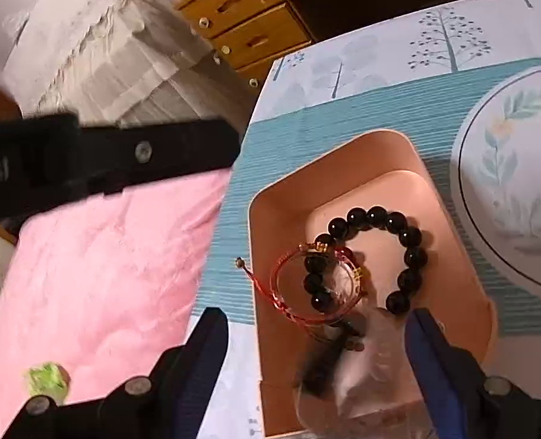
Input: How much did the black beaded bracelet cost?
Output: The photo doesn't show what it cost.
Input: Where along the depth axis is the point at pixel column 321, row 366, counting from the camera?
Output: About 20.3 cm
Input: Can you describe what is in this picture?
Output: A pinkish-orange tray holding a black beaded bracelet, a red cord bracelet and a blurry dark and clear item sits on a patterned surface, with black gripper parts in the foreground and pink fabric to the left.
Input: The pink blanket at pixel column 107, row 262 and the pink tray at pixel column 291, row 191: distance?
Output: About 64.4 cm
Input: Which is further into the scene, the pink blanket at pixel column 107, row 262 or the pink tray at pixel column 291, row 191?
Output: The pink blanket
